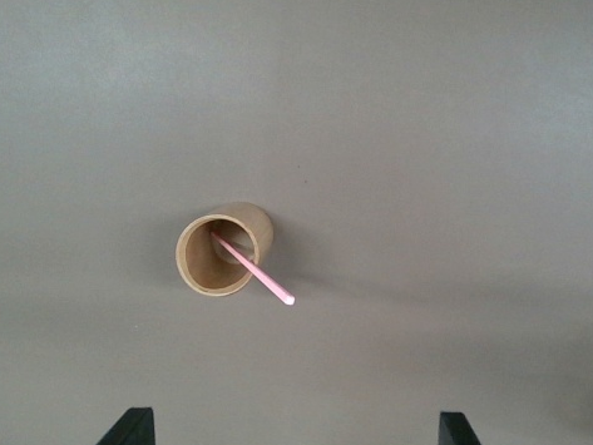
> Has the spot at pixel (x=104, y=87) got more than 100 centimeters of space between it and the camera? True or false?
false
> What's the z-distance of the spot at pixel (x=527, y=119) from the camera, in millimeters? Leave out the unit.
556
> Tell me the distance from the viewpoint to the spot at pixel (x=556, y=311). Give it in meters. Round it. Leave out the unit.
0.59
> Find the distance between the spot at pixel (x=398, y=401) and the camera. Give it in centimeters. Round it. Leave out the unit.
62
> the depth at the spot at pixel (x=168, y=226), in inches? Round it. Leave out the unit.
24
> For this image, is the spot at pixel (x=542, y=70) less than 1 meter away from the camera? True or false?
true
